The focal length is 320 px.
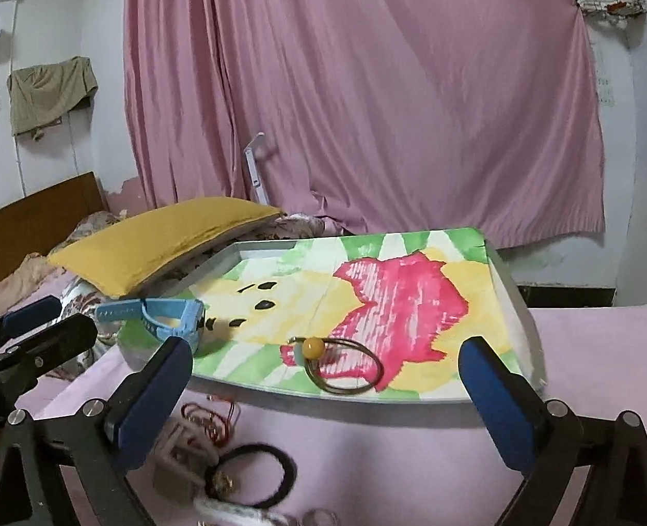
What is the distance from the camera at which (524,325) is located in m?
0.203

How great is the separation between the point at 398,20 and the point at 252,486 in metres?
1.328

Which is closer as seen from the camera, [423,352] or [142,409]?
[142,409]

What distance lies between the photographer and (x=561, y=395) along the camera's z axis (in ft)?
0.541

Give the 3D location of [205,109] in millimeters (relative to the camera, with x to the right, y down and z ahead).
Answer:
(-595, -765, 1386)

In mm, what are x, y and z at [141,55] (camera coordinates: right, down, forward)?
(-1083, -1214, 1343)

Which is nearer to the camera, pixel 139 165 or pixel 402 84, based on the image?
pixel 402 84

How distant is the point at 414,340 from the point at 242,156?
4.559ft

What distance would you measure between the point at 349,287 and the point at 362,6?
1173 mm

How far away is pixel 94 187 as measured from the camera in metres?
2.048

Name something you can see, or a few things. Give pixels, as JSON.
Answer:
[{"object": "black hair tie", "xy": [264, 475]}]

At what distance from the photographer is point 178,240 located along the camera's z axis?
64.1 centimetres

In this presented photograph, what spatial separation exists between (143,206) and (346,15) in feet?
5.938

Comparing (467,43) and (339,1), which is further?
(339,1)

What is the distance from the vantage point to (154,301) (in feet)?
0.913

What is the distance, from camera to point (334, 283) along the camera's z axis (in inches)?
14.31

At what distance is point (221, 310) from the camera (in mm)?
342

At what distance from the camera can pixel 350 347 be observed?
25.5 cm
